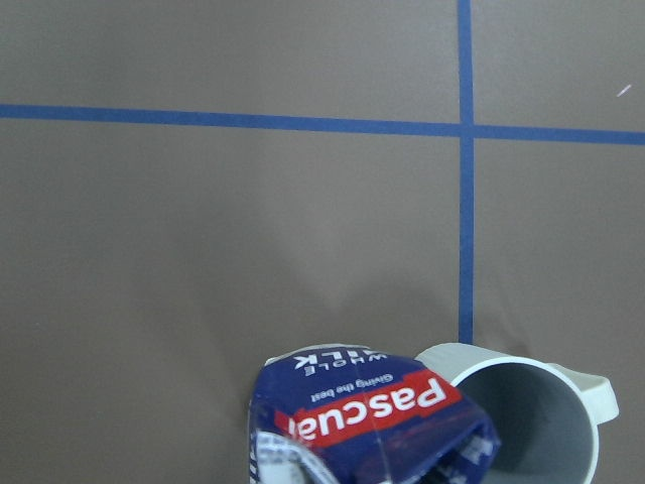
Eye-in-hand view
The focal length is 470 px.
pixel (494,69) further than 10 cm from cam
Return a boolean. true
